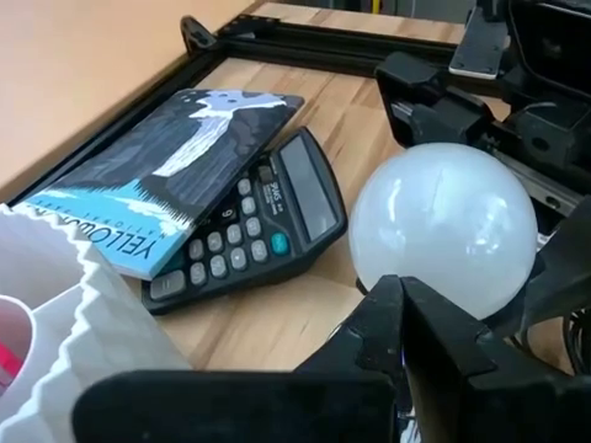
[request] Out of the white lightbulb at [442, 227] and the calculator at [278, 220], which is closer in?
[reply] the white lightbulb
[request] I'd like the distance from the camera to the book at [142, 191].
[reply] 29.6 centimetres
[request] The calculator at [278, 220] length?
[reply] 12.6 centimetres
